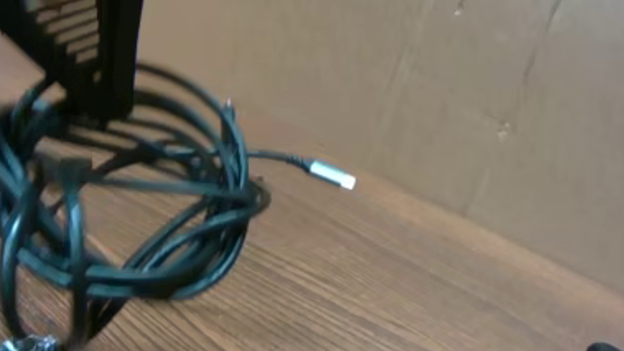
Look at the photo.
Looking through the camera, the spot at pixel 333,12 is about 27.0 inches away.
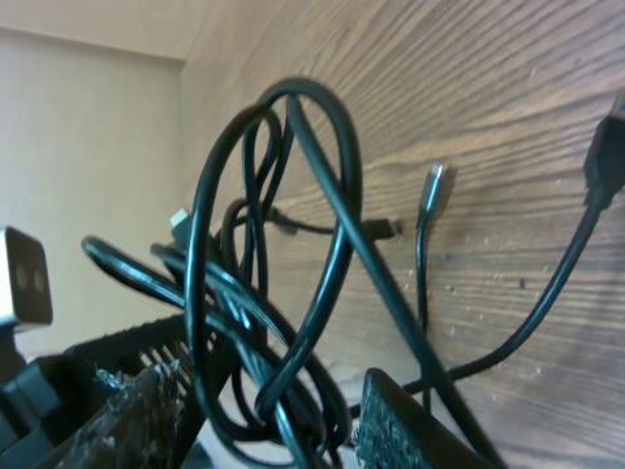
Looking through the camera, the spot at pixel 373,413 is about 3.4 inches away.
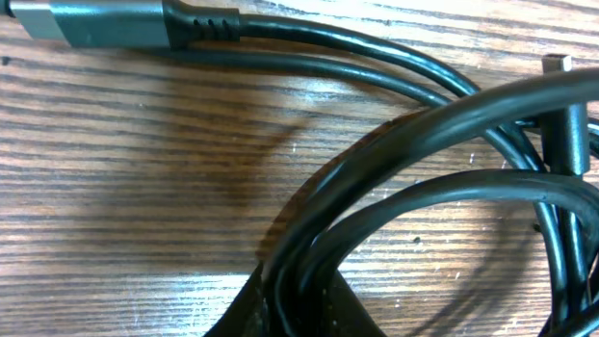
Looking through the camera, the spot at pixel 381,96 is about 3.6 inches away.
